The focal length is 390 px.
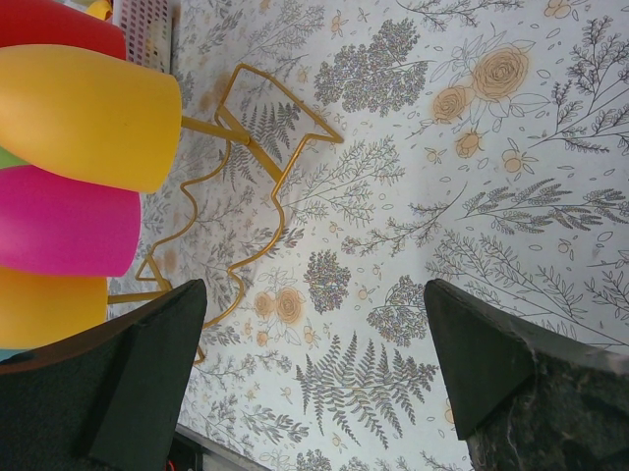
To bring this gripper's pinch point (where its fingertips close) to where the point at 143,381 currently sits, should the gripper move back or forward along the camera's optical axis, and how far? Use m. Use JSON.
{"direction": "back", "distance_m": 0.053}

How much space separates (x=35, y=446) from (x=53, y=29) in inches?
12.50

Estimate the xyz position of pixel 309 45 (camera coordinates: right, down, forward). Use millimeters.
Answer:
(-10, -213, 419)

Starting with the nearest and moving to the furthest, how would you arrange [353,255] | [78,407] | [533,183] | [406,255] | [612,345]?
[78,407], [612,345], [533,183], [406,255], [353,255]

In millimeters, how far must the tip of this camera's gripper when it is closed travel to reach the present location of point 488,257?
184

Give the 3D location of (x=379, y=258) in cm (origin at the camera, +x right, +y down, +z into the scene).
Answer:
(5.5, 1.7, 34.4)

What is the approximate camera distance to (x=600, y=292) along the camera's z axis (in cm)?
23.7

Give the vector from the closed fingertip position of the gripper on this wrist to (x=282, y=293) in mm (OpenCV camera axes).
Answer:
(-38, 40, 272)

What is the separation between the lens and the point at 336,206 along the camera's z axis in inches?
14.93

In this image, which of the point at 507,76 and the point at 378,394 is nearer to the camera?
the point at 507,76

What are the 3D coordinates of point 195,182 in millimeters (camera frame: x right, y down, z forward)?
(-176, -83, 552)

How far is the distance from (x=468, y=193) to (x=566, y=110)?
0.272 feet

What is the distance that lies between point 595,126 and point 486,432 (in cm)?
23.4

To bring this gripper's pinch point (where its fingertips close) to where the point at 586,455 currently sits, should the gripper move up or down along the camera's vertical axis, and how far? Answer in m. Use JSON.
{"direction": "down", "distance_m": 0.018}

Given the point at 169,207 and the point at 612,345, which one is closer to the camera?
the point at 612,345

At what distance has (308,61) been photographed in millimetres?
419

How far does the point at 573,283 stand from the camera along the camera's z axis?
0.247m

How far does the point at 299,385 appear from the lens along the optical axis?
0.397 m

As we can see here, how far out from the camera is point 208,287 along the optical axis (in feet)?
1.689

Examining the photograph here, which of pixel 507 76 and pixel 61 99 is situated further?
pixel 507 76

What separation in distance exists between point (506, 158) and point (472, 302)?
202 millimetres

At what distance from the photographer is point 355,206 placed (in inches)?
14.36

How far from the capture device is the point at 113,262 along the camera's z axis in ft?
0.897

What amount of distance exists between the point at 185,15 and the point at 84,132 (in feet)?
1.653

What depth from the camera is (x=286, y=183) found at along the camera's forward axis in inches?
16.86

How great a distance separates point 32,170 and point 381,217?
0.859 feet

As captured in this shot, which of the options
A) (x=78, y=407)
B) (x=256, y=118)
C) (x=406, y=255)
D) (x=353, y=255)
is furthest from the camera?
(x=256, y=118)
